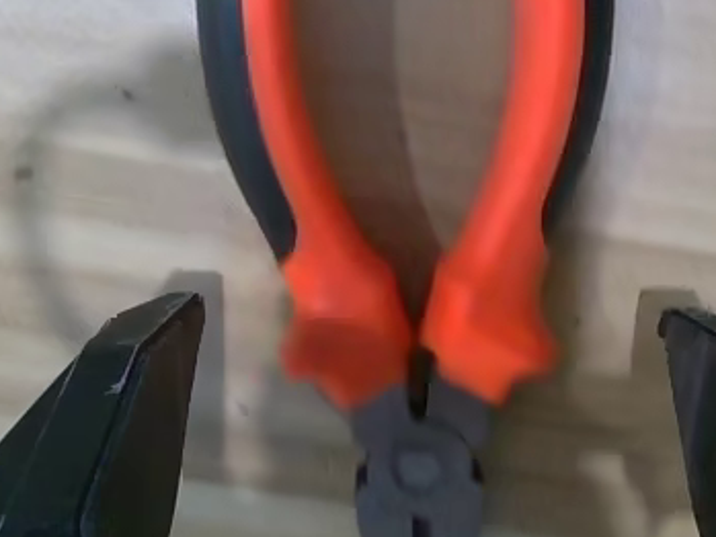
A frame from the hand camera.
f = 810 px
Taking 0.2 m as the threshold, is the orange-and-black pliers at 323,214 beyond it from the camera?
No
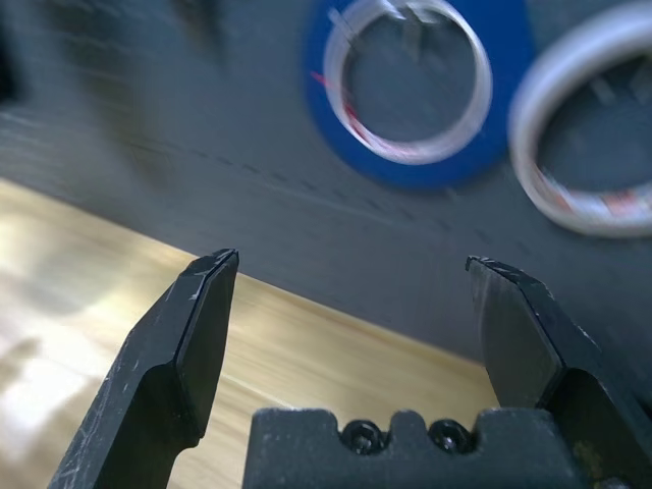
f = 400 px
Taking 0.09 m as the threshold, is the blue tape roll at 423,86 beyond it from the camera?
Yes
